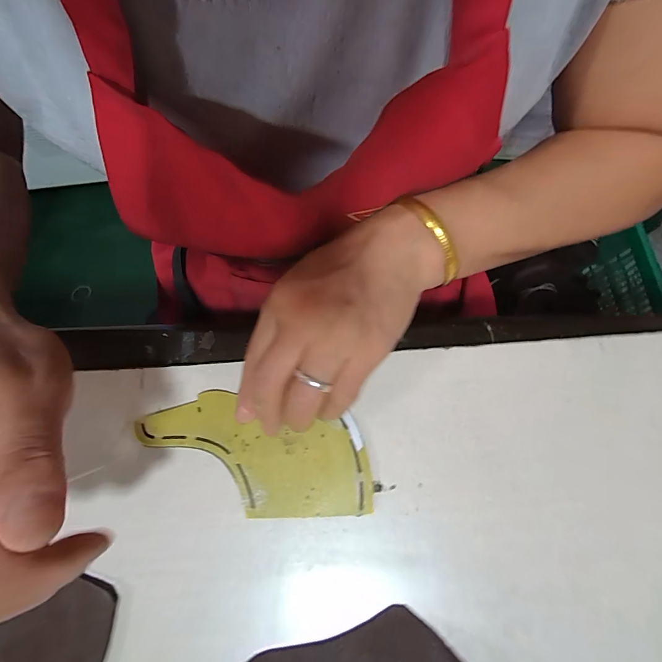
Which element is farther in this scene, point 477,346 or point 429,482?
point 477,346

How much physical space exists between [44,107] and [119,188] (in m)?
0.055

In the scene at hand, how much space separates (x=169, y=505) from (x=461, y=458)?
18.6 cm

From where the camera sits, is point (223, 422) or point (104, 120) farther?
point (223, 422)

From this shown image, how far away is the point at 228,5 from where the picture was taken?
0.481ft

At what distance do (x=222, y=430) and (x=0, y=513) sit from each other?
0.405 ft

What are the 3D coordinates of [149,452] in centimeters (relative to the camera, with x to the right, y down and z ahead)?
(-11.5, 7.7, 22.7)

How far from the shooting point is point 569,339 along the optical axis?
0.253 m

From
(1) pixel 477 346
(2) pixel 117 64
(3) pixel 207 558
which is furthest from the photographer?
(1) pixel 477 346

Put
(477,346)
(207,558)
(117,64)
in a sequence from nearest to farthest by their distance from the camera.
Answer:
(117,64)
(207,558)
(477,346)

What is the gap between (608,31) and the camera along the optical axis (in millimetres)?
181

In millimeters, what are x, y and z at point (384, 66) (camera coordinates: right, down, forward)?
(24, -117, 158)

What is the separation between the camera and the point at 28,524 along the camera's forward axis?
0.113 m

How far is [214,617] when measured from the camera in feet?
0.677

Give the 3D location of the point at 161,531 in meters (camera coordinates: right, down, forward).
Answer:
(-0.103, 0.122, 0.217)

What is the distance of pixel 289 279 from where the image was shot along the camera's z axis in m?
0.200

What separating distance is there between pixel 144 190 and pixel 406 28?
0.142 m

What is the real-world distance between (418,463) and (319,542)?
0.077m

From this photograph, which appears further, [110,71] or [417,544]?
[417,544]

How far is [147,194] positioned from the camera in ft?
0.597

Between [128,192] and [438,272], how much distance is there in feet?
0.574

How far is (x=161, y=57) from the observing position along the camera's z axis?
15.4cm

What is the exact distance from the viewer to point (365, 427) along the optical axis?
0.233 m
